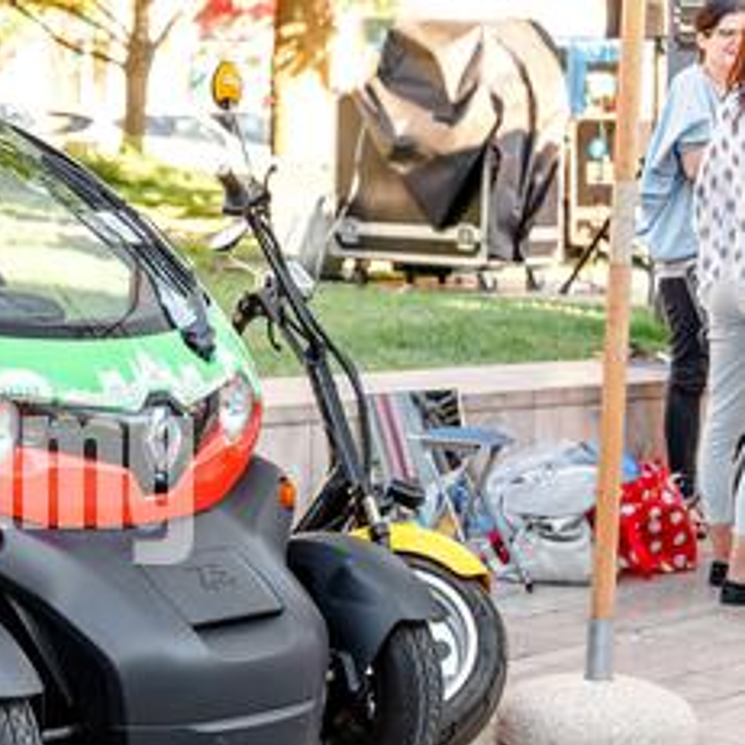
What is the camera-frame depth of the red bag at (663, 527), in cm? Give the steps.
Edges: (656, 462), (656, 576)
Actual size parallel to the image plane ≈ 38.9 cm
Apparent size = 576 - 462 = 114 px
Focal length ≈ 2570 px
Depth = focal length · actual size / apparent size = 2570 · 38.9 / 114 = 877.0 cm
